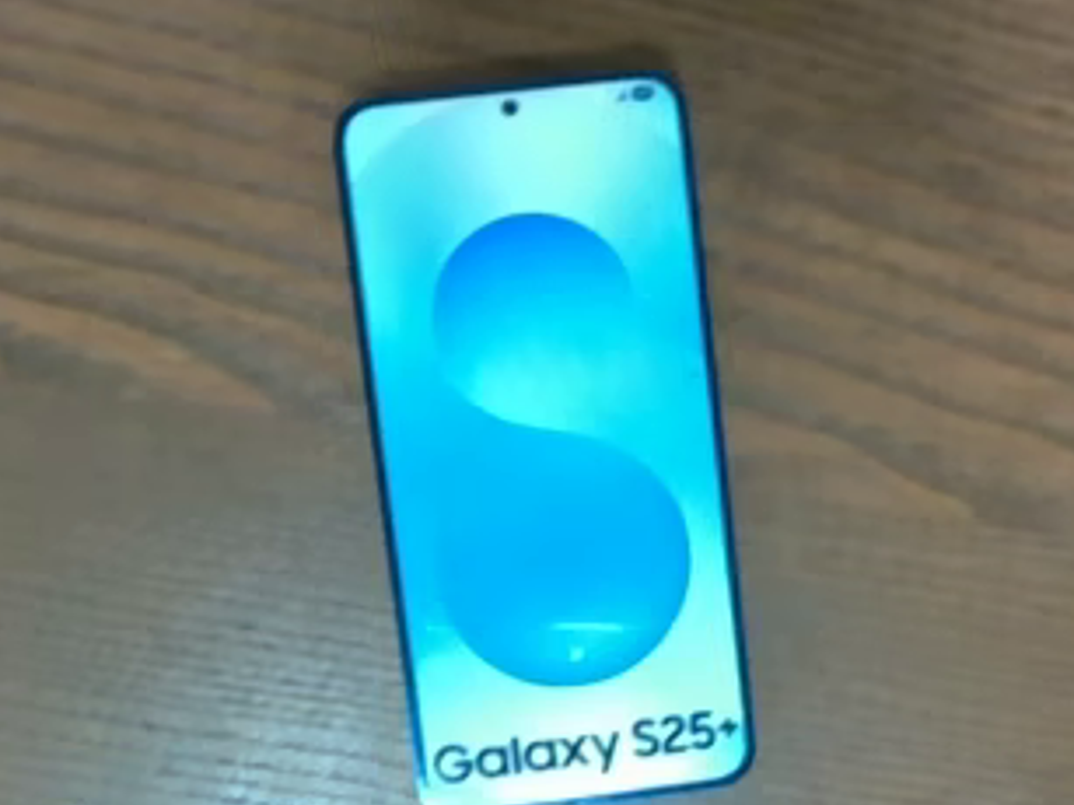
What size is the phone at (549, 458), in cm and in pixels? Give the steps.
Actual span ≈ 15.7 cm
Opposite edges: (506, 84), (590, 800)
Apparent span = √((590 − 506)² + (800 − 84)²) = 721 px
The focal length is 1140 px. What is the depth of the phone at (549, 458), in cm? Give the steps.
Depth = focal length × actual span / apparent span = 1140 × 15.7 / 721 = 24.8 cm
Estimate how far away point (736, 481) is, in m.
0.26
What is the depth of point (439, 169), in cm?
24.0
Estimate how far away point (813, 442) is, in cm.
26.1
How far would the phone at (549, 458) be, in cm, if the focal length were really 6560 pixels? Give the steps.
Depth = focal length × actual span / apparent span = 6560 × 15.7 / 721 = 142.8 cm
